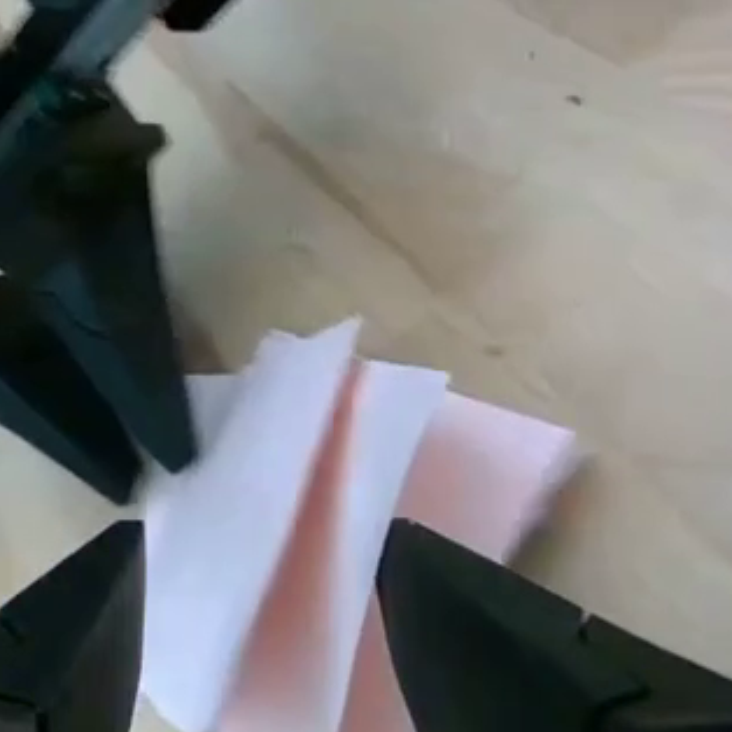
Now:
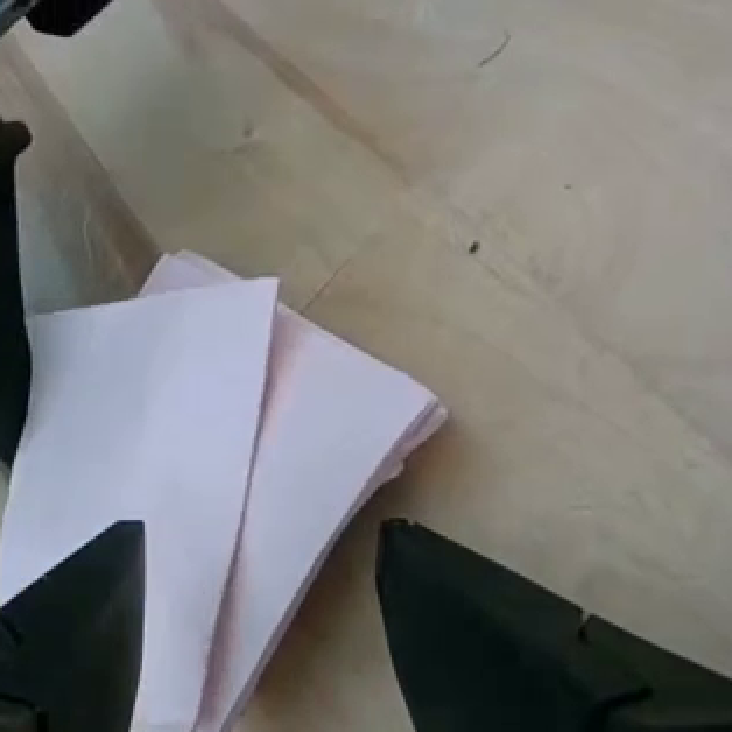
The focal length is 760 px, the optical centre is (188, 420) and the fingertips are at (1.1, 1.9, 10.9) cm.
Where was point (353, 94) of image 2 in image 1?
[386, 207]
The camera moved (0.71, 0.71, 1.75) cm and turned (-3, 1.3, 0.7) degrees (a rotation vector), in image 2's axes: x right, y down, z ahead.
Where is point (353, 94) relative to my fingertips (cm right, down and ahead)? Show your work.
Same point in image 1: (386, 207)
Lens distortion: small
With the camera's turn undone = (386, 207) rotated by (3, -1.3, -0.7) degrees = (368, 162)
Shift in y = 162 - 94 = 68 px
Pixels from centre = 162 - 420 = -258 px
Depth = (focal length * move down - pixels from centre * move ahead) / shift = (760 * 0.71 - (-258) * 1.75) / 68 = (539.6 - (-451.5)) / 68 = 991.1 / 68 = 14.6 cm
Right of the camera = (x - centre x) * depth / focal length = (353 - 188) * 14.6 / 760 = 3.2 cm
Down from the camera = (y - centre y) * depth / focal length = (94 - 420) * 14.6 / 760 = -6.3 cm
Offset = (right, down, depth) - fingertips = (3.2, -6.3, 14.6) - (1.1, 1.9, 10.9) = (2.1, -8.2, 3.7) cm
Is that point where the fingertips would close? no
